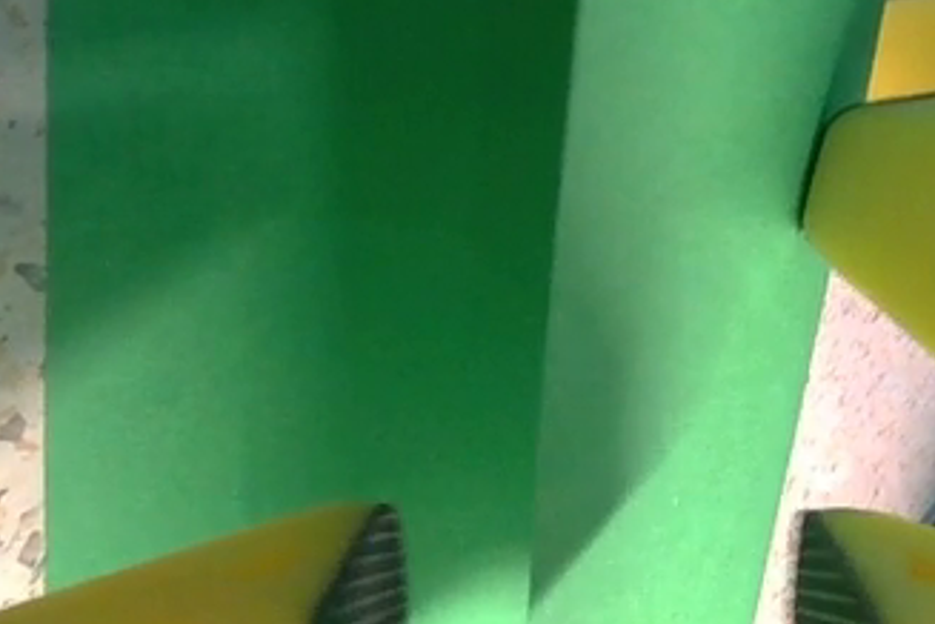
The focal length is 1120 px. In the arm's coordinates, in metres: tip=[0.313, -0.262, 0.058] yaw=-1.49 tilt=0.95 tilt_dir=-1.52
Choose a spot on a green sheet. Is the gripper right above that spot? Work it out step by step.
Green sheet: pixel (227, 93)
Spot straight below the gripper: (276, 372)
Gap right in the picture ≈ 0.001 m
Gap up in the picture ≈ 0.032 m
Picture right, in the arm's axes = (cos(yaw), sin(yaw)) = (cos(-1.49), sin(-1.49)) = (0.081, -0.997)
Picture up, in the arm's axes = (-sin(yaw), cos(yaw)) = (0.997, 0.081)
Move = gap right × picture right + gap up × picture up = 0.001 × (0.081, -0.997) + 0.032 × (0.997, 0.081) = (0.032, 0.002) m
New position = tip + move = (0.313, -0.262) + (0.032, 0.002) = (0.345, -0.260) m
Length of the move = √(0.032² + 0.002²) = 0.032 m
Lined up (within 0.02 m)? 0.032 ≥ 0.02, so no
